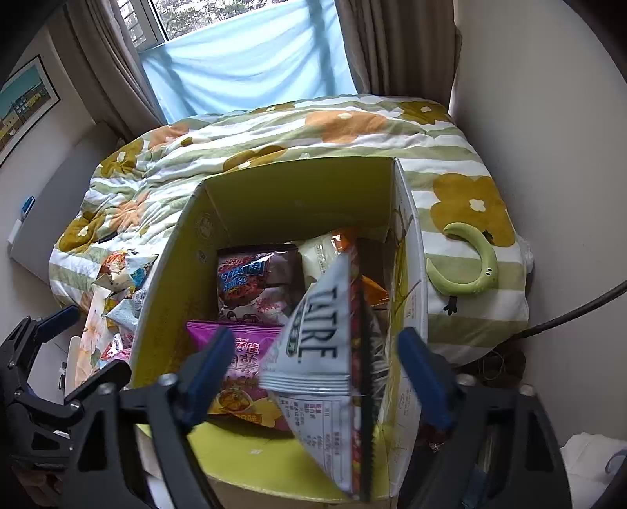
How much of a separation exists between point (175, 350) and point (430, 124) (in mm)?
1086

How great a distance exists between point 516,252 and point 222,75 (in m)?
1.78

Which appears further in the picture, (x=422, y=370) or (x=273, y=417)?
(x=273, y=417)

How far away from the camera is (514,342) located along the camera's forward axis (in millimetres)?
522

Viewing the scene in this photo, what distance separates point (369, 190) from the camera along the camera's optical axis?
0.29m

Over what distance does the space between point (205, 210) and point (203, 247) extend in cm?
5.3

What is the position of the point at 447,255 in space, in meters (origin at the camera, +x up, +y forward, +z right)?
(0.026, 0.525, 0.327)

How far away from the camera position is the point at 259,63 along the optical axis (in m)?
1.06

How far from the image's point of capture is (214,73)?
1.08 metres

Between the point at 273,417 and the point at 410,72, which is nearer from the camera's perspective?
the point at 273,417

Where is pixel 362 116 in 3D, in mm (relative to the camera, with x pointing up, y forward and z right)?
(600, 814, 194)

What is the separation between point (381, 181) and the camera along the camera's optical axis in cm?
27.5

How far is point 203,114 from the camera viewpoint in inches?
46.25

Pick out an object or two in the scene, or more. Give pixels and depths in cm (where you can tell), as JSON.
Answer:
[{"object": "white TATRE bag", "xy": [325, 340]}, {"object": "green crescent toy", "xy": [485, 261], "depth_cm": 47.8}]

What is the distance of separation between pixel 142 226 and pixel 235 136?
1.870ft

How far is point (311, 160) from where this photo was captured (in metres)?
0.28

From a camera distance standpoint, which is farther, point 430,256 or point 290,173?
point 430,256

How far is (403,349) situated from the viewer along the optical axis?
0.329 feet
